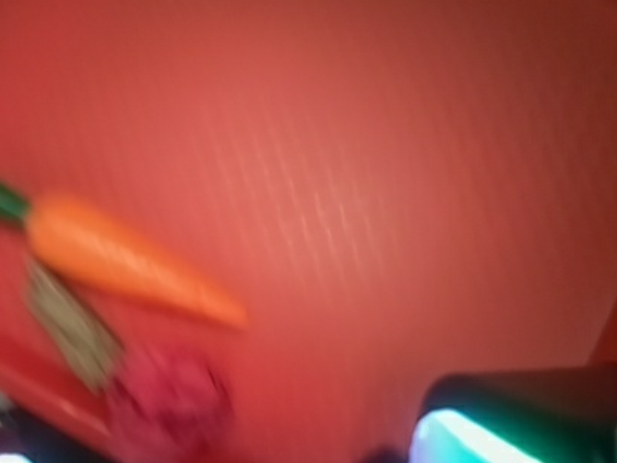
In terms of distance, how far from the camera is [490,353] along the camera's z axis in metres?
0.216

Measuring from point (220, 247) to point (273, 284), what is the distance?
0.093 ft

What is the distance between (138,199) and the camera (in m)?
0.213

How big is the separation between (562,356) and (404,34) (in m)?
0.159

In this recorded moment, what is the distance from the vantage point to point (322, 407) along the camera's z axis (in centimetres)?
20.6

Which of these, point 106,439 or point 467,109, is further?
point 467,109

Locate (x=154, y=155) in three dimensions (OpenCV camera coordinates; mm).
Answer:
(-68, -35, 217)

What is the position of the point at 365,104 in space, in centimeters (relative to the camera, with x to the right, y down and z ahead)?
(2.6, -5.7, 23.1)

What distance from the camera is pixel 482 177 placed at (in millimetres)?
230

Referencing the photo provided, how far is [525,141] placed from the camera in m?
0.235

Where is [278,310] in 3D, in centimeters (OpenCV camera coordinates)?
(-1.2, 3.4, 21.0)

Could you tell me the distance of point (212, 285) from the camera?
7.94 inches

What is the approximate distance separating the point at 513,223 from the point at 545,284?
0.029 meters

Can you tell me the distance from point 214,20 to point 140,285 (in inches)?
5.07

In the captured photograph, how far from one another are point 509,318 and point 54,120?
222mm

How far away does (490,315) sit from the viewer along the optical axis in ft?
0.718

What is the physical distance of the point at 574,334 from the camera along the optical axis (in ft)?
0.722

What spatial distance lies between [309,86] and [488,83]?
0.081 meters

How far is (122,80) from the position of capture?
0.727ft
